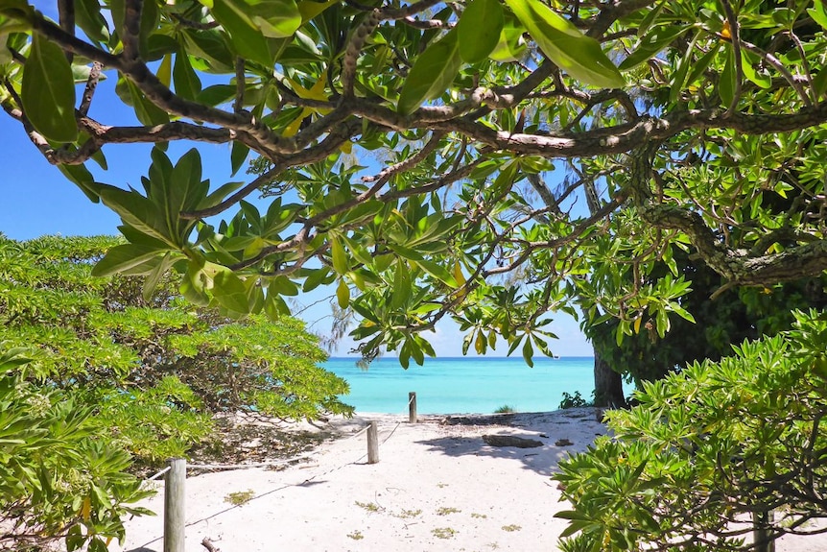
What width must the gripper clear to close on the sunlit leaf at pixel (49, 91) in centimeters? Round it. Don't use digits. Eight centimetres
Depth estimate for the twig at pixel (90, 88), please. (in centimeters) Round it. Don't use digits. One hundred four centimetres
